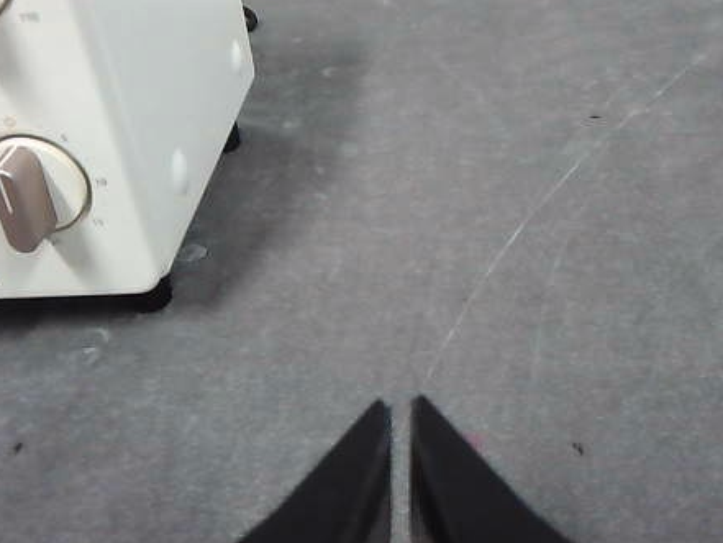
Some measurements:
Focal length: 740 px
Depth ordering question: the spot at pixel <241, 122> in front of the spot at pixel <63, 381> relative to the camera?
no
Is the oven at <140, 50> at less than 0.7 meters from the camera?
yes
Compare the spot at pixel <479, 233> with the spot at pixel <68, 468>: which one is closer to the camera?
the spot at pixel <68, 468>
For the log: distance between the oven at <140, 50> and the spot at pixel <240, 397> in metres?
about 0.132 meters
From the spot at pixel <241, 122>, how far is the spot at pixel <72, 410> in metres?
about 0.237 meters
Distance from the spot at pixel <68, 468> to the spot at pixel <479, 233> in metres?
about 0.198 meters
